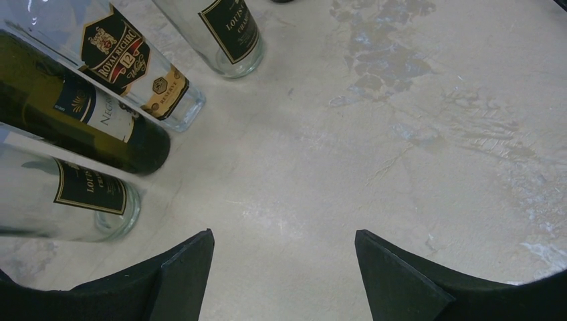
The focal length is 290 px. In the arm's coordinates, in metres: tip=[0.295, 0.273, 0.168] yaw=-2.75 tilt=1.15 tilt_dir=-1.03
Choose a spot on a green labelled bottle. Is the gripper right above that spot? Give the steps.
Green labelled bottle: at (53, 105)
Going straight down, the gripper lands at: (334, 258)
Error right in the image ~ -0.209 m
Error up in the image ~ 0.122 m
Image right, in the arm's axes = (cos(yaw), sin(yaw)) = (cos(-2.75), sin(-2.75)) = (-0.924, -0.382)
Image up, in the arm's axes = (-sin(yaw), cos(yaw)) = (0.382, -0.924)
Move = error right * image right + error up * image up = -0.209 * (-0.924, -0.382) + 0.122 * (0.382, -0.924) = (0.240, -0.033) m
Target = tip + move = (0.295, 0.273) + (0.240, -0.033) = (0.535, 0.240) m
Length of the move = sqrt(0.240**2 + (-0.033)**2) = 0.242 m
Lined up (within 0.02 m)? 0.242 >= 0.02, so no
